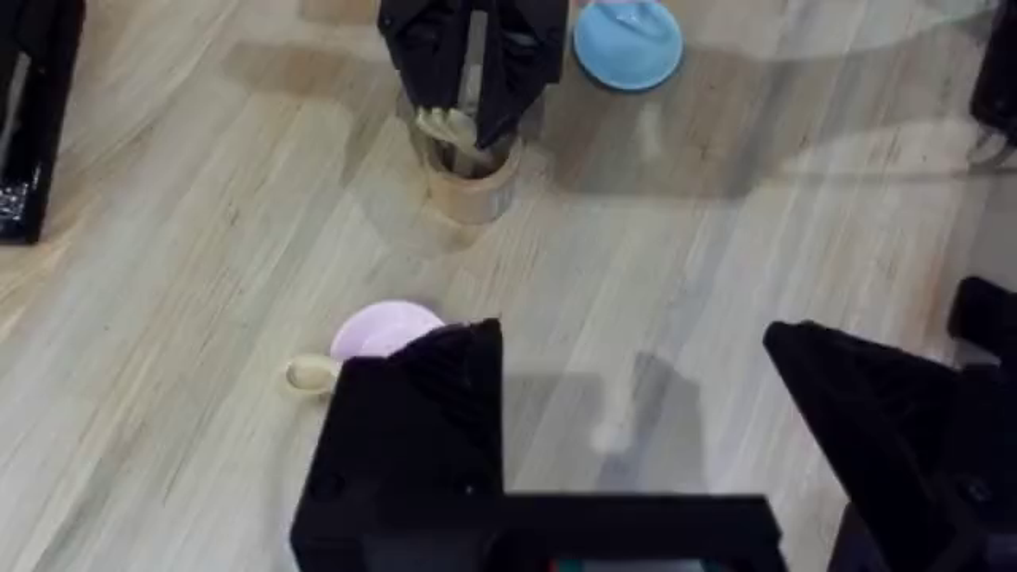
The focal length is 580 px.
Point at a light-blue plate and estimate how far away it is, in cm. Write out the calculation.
Position in the image: (626, 34)
Edges: (574, 45), (682, 45)
Apparent size = 682 − 574 = 108 px
True size ≈ 7.9 cm
Distance = focal length × true size ÷ apparent size = 580 × 7.9 ÷ 108 = 42.4 cm
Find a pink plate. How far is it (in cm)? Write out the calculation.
Position in the image: (390, 323)
Edges: (331, 354), (423, 308)
Apparent size = √((423 − 331)² + (354 − 308)²) = 103 px
True size ≈ 6.2 cm
Distance = focal length × true size ÷ apparent size = 580 × 6.2 ÷ 103 = 34.9 cm
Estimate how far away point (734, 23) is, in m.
0.44
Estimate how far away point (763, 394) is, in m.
0.38
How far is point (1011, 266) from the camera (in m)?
0.41
